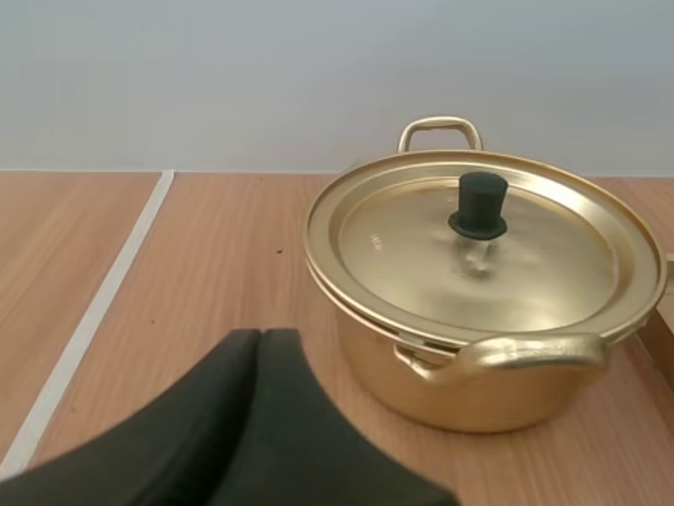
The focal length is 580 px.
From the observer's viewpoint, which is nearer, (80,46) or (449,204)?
(449,204)

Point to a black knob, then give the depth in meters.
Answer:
(483, 204), 0.266 meters

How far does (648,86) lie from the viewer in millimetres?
443

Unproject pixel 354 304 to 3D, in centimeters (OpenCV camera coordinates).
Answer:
(0.7, 2.1, 24.2)

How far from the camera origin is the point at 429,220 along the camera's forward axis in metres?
0.290

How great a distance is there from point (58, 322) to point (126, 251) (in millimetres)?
76

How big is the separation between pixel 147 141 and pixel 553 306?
363 mm

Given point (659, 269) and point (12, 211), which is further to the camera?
point (12, 211)

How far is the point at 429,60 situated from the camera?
0.435 m

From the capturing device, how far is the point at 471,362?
0.206 m

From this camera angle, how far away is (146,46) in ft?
1.421

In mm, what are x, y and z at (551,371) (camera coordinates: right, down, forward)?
(82, 46, 225)

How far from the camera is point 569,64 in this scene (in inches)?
17.11

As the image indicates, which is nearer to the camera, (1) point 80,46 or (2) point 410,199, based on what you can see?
(2) point 410,199

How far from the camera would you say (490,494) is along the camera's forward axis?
0.251m

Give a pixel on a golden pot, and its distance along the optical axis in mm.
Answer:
(486, 306), 241 mm

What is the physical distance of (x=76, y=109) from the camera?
464 mm

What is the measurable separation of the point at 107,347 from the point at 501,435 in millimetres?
212

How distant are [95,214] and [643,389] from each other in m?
0.383
